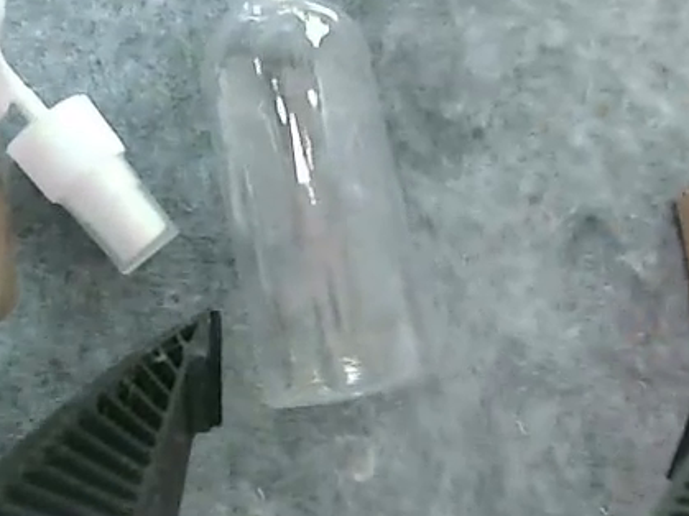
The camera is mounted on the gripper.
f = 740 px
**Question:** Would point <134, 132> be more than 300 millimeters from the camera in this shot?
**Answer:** No

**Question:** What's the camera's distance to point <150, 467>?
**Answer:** 9.7 centimeters

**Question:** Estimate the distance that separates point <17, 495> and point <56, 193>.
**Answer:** 9.2 centimeters

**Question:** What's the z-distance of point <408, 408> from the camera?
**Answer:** 19.8 centimeters

